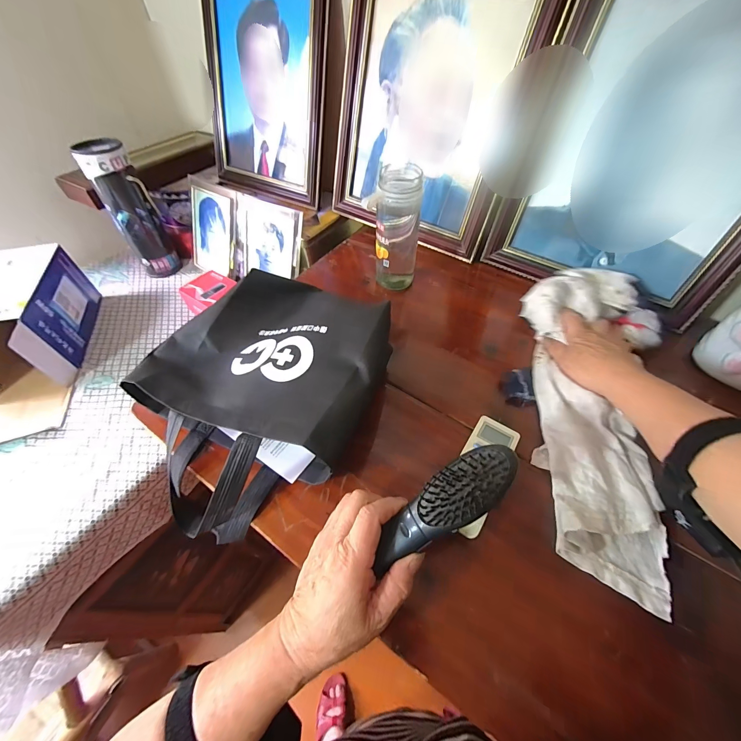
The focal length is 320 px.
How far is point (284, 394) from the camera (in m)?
0.330
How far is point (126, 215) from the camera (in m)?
0.687
